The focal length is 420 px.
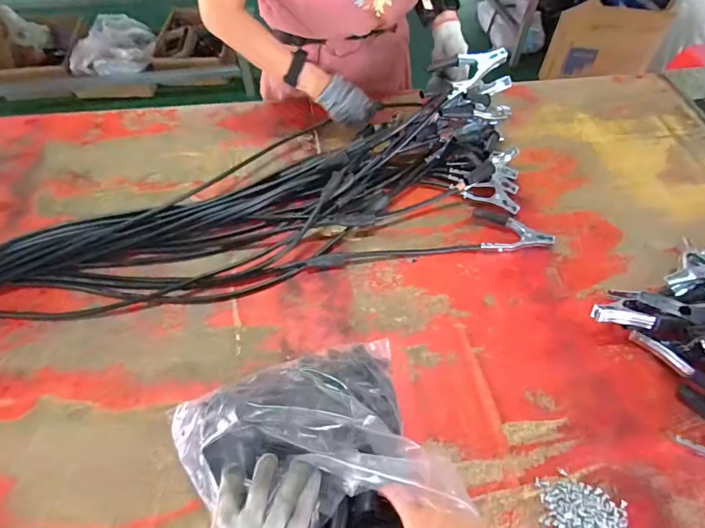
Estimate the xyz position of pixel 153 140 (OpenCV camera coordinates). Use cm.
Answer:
(-41.7, -26.1, 91.0)

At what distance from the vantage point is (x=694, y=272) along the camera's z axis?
58.6 centimetres

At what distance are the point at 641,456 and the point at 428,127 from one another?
63.0 cm

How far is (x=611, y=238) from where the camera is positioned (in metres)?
0.745

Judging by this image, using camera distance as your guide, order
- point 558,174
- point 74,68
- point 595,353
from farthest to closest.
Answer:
point 74,68
point 558,174
point 595,353

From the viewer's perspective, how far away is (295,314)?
2.193 ft

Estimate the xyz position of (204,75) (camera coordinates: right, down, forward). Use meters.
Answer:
(-0.803, -1.033, 2.346)

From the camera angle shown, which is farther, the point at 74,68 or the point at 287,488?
the point at 74,68

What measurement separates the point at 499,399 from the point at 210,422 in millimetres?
382

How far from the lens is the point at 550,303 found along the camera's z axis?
67.4cm

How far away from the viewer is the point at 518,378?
0.597 meters

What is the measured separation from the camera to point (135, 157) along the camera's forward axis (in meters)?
0.883

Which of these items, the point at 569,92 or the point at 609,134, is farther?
the point at 569,92

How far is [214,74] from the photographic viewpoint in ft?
7.716

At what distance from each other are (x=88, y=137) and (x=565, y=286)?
981 millimetres

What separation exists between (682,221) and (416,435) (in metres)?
0.660

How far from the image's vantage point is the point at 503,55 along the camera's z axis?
2.412ft

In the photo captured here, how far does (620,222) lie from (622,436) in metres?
0.416

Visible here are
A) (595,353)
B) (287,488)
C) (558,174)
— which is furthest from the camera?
(558,174)

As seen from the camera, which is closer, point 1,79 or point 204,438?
point 204,438

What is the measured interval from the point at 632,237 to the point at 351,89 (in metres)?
0.611

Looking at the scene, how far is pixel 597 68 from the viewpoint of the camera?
2.020 metres

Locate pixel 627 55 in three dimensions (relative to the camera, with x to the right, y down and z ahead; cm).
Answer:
(133.0, -100.6, 192.9)
